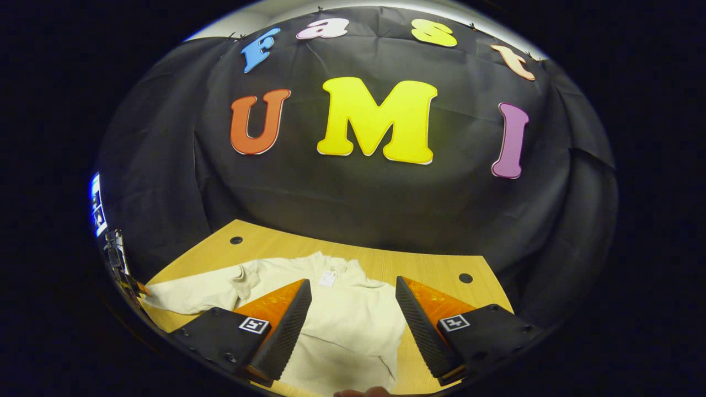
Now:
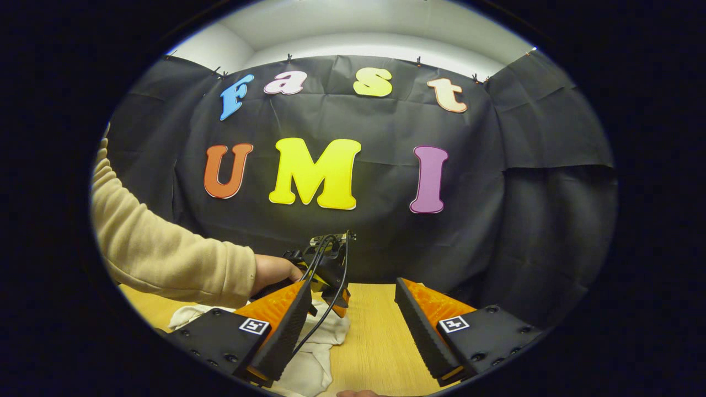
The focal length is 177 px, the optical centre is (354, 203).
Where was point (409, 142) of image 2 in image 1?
[488, 96]
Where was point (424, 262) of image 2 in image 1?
[490, 232]
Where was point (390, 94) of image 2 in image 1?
[456, 45]
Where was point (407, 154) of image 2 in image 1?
[489, 109]
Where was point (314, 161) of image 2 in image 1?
[378, 103]
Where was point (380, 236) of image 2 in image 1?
[455, 201]
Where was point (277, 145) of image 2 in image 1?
[324, 86]
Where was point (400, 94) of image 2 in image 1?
[466, 48]
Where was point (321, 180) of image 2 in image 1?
[388, 125]
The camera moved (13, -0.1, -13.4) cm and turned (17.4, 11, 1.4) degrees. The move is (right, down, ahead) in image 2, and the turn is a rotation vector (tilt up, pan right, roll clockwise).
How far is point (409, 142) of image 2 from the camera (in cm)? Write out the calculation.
Same point in image 1: (488, 96)
Lens distortion: too large to triangulate
Estimated depth ≈ 68.5 cm
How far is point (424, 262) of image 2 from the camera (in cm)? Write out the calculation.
Same point in image 1: (490, 232)
Lens distortion: too large to triangulate
Estimated depth ≈ 70.6 cm
